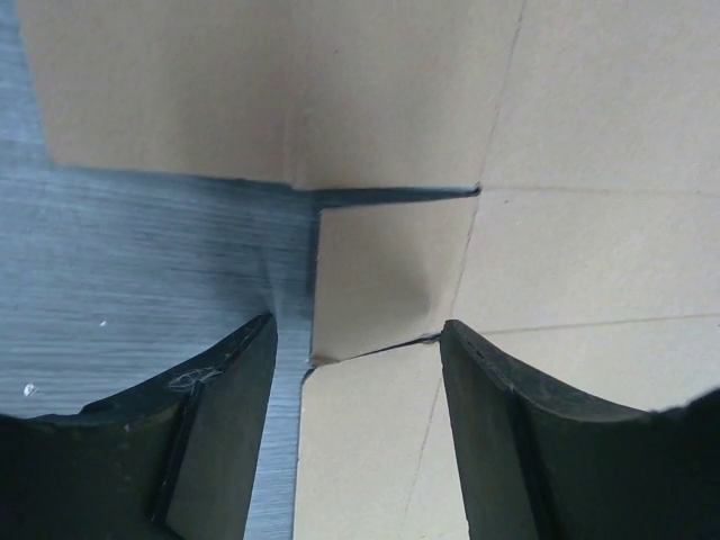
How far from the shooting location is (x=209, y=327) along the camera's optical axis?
145 millimetres

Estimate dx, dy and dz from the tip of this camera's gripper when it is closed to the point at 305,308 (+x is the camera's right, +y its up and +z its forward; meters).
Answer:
(-0.017, 0.004, 0.001)

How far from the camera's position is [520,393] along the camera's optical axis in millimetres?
83

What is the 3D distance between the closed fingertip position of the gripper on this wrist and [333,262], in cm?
2.2

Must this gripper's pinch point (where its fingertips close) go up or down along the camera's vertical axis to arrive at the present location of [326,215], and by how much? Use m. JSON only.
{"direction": "up", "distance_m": 0.034}

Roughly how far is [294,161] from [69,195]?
0.060m

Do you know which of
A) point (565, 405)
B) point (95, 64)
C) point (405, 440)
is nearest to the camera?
point (565, 405)

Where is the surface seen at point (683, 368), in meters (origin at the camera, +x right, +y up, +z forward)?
(0.172, -0.051, 0.232)

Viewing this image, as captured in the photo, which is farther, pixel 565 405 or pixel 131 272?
pixel 131 272

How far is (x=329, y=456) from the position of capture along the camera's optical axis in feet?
0.629

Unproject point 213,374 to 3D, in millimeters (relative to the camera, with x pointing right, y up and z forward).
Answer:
(-32, -22, 94)

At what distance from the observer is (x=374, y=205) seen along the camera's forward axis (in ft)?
0.454

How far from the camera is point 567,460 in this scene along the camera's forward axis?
0.190 ft

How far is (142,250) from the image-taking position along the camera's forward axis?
12.6 centimetres

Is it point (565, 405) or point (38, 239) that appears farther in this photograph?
point (38, 239)

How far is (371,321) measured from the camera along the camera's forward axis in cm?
16.1

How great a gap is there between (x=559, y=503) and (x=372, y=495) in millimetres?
170

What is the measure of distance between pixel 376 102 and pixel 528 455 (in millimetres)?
96

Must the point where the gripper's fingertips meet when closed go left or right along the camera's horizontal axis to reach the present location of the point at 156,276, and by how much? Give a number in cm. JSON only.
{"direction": "left", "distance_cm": 5.9}

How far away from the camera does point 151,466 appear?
0.063m

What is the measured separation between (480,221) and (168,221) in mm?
100

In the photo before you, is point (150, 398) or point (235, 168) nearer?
point (150, 398)

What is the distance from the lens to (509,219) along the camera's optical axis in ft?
0.506

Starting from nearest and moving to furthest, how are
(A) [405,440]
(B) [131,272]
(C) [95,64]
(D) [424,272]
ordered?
(C) [95,64]
(B) [131,272]
(D) [424,272]
(A) [405,440]

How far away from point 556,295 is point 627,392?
9.5cm

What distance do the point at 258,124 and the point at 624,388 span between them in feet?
0.728

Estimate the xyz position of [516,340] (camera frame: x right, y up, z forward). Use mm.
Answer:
(66, -29, 186)
